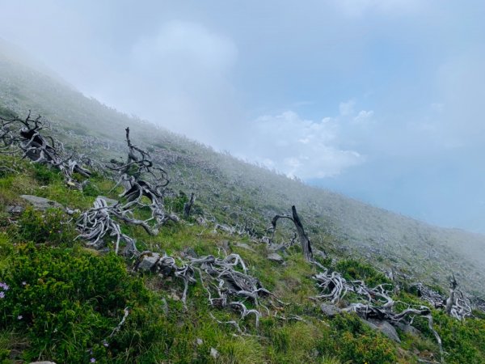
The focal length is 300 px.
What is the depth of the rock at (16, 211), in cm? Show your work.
Edges: (6, 209), (24, 209)
Physical span ≈ 34.5 cm
Apparent span = 24 - 6 = 18 px
Distance from the camera = focal length · physical span / apparent span = 300 · 34.5 / 18 = 575.0 cm
